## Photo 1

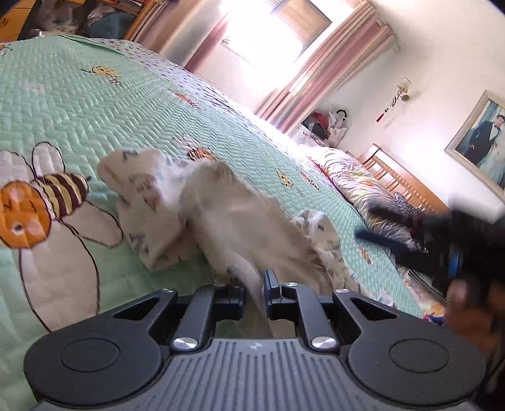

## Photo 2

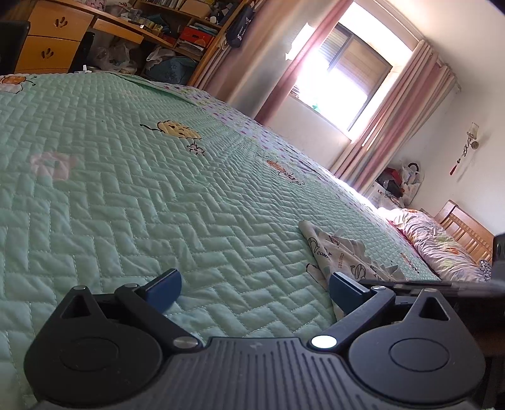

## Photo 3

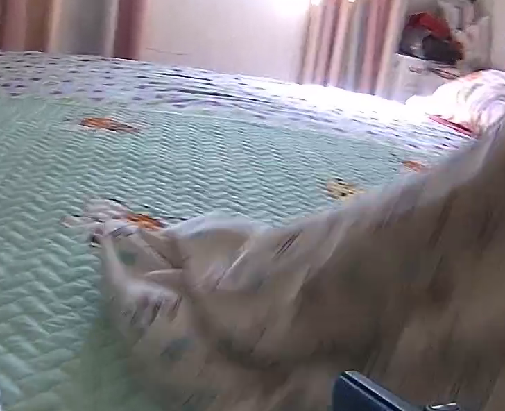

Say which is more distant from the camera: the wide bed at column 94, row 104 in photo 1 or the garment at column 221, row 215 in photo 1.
The wide bed is farther.
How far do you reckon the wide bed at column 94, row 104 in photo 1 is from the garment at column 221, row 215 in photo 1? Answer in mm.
About 320 mm, straight-line.
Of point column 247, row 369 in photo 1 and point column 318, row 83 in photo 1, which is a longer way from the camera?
point column 318, row 83 in photo 1
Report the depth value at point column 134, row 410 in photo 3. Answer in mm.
Somewhere near 272 mm.
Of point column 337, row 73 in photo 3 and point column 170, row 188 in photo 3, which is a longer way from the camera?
I'd go with point column 337, row 73 in photo 3.
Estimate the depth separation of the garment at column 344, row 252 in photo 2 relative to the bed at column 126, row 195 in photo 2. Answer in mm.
Depth difference is 146 mm.
